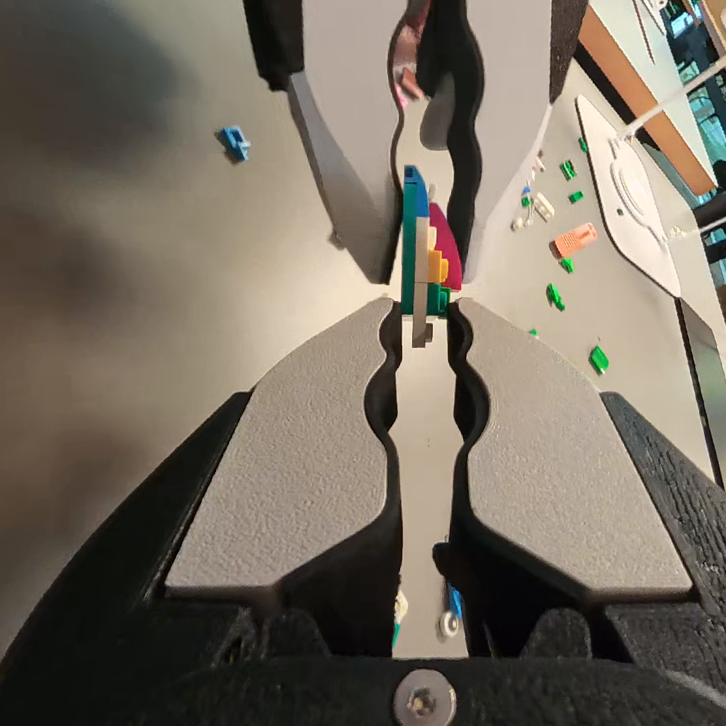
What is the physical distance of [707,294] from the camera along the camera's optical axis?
25.85 inches

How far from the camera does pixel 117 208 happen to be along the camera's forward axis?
0.608 ft

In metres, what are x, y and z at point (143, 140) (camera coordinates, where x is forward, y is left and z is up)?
(0.200, 0.078, 0.082)

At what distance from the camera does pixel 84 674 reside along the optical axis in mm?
60

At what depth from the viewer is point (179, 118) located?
213 mm

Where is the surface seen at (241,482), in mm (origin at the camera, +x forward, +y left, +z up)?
(80, 17, -17)

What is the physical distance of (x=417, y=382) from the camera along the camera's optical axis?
24.7 centimetres

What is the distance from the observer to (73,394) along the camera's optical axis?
0.160 metres

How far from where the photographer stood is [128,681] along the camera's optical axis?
0.194 feet

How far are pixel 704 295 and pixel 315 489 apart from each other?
0.732 meters

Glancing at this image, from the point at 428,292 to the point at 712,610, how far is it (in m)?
0.086

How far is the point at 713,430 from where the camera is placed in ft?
1.603

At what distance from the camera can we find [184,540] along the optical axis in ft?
0.238

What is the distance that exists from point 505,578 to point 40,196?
6.84 inches

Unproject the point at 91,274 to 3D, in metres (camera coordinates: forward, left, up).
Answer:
(0.173, 0.082, 0.028)
